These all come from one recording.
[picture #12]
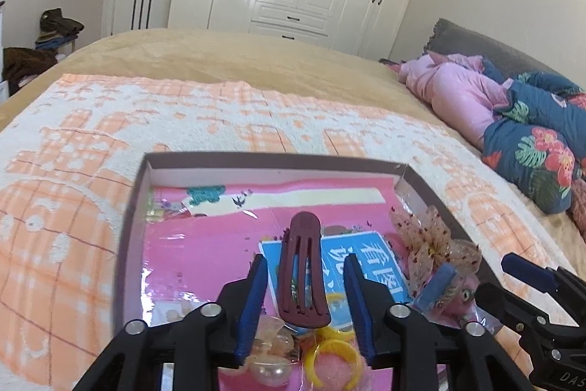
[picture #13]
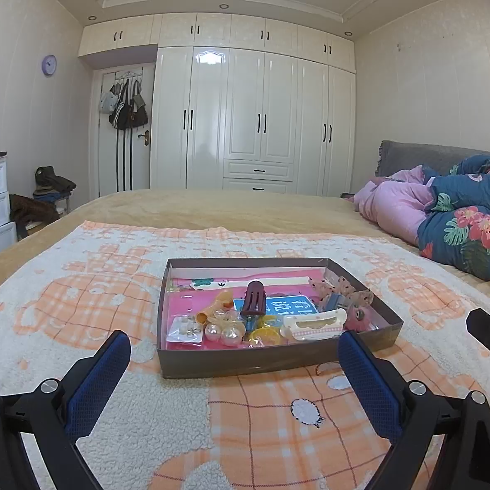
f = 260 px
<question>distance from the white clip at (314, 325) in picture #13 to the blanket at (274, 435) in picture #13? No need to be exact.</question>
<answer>About 128 millimeters</answer>
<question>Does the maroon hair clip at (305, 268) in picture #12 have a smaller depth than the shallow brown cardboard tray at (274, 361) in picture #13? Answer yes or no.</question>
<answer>Yes</answer>
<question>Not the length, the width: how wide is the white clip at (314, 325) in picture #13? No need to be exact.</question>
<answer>About 29 millimeters</answer>
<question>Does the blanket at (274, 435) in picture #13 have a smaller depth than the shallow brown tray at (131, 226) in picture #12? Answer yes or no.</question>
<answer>No</answer>
